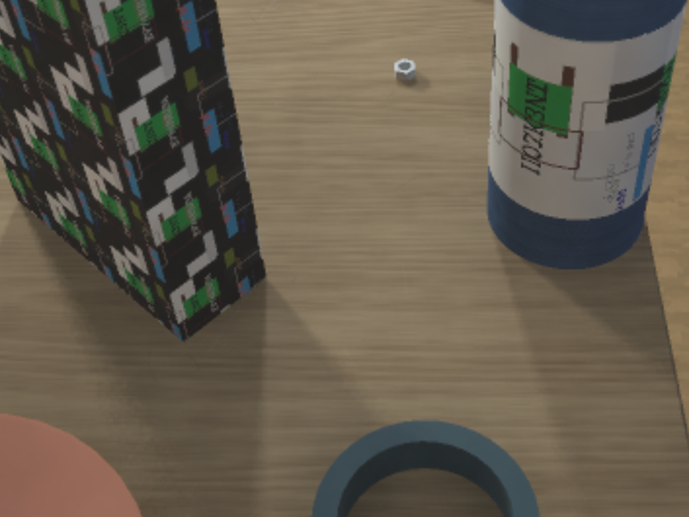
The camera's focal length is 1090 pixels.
Operator: How far off is pixel (86, 338) from whoever took this picture?
Robot: Approximately 580 millimeters.
Operator: For this image, determine the depth of the box at (86, 47).
Robot: Close to 434 millimeters.
Operator: how far is it the box at (86, 47) to pixel (650, 10)
Robot: About 239 millimeters.
Operator: How much distance separates the camera from pixel (2, 471)?
Robot: 518 millimeters or so.
